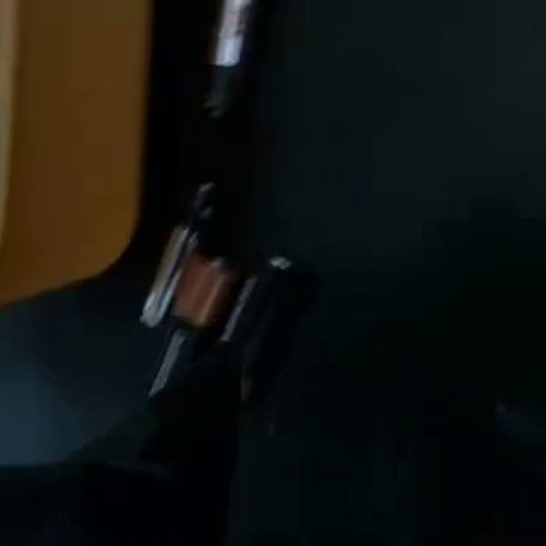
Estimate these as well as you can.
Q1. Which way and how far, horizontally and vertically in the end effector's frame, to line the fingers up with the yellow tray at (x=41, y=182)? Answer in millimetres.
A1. Left: 58 mm; up: 38 mm.

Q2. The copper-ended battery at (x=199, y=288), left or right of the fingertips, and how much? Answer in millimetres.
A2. Left: 26 mm.

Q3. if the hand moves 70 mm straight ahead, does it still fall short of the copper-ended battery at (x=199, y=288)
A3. No.

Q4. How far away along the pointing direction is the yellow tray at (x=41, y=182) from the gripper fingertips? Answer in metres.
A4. About 0.015 m.

